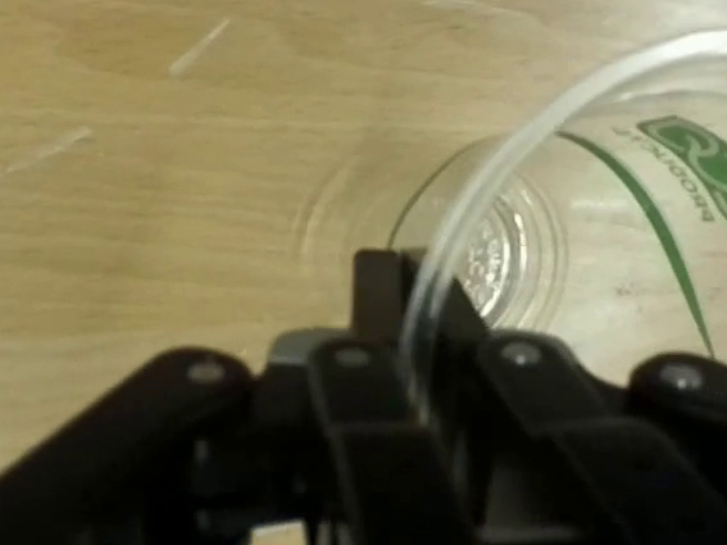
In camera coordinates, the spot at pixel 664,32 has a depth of 24.5 cm.
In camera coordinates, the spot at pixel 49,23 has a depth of 20.3 cm.
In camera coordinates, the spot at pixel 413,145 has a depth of 22.7 cm.
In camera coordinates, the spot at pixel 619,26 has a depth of 24.0 cm.
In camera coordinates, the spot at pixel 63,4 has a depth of 20.4 cm.
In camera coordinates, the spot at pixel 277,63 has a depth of 21.7 cm.
